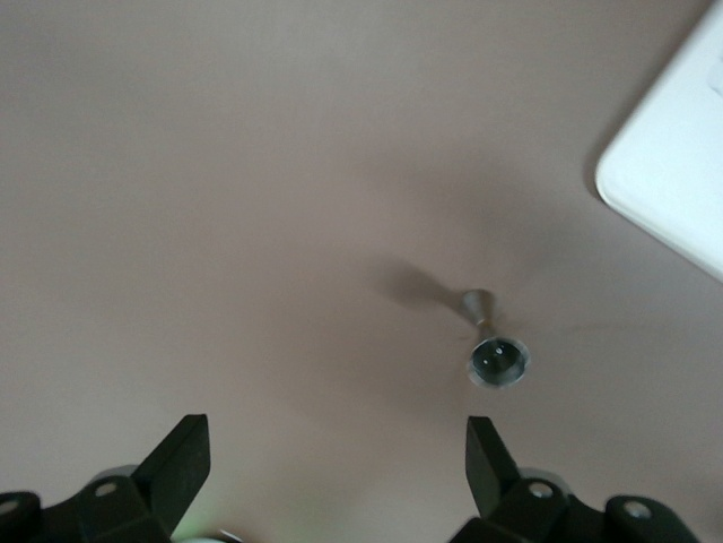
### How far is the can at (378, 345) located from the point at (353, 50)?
can't see any can

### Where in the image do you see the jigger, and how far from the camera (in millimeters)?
(496, 360), 361 millimetres

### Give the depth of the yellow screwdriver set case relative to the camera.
no yellow screwdriver set case visible

